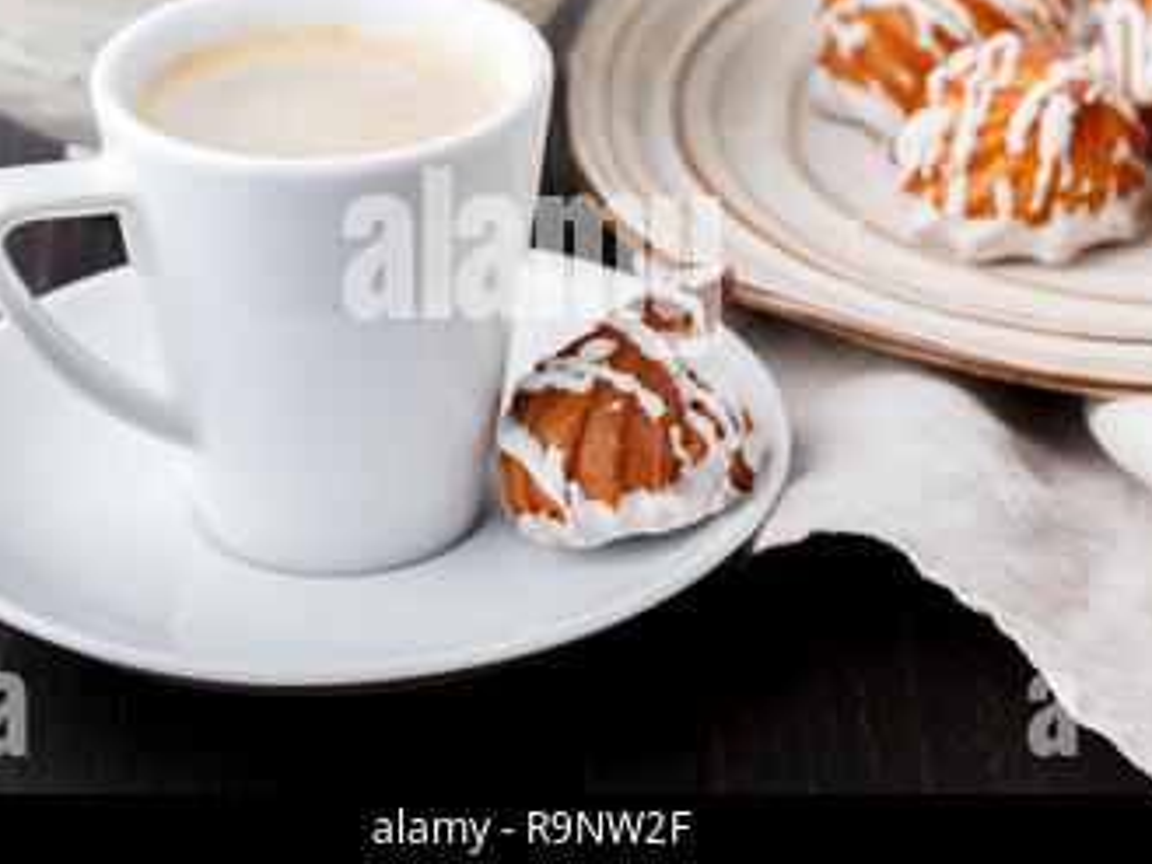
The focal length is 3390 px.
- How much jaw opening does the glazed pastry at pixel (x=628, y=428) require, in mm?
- 36 millimetres.
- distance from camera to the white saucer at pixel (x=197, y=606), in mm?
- 543 millimetres.
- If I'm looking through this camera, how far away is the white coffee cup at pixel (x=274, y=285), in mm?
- 526 millimetres.
